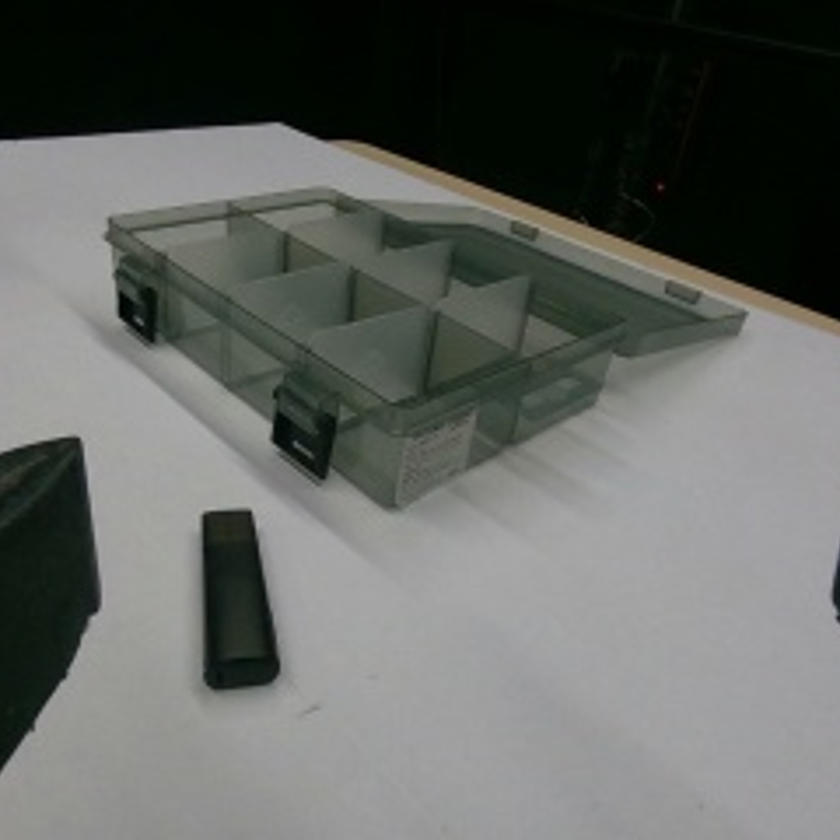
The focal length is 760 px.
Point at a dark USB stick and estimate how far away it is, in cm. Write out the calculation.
Location: (243, 659)
Edge pixels: (204, 600), (267, 600)
Apparent span = 267 - 204 = 63 px
True span ≈ 1.6 cm
Depth = focal length · true span / apparent span = 760 · 1.6 / 63 = 19.3 cm
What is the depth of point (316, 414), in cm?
24.8
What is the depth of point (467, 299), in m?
0.31
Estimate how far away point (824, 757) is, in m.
0.19
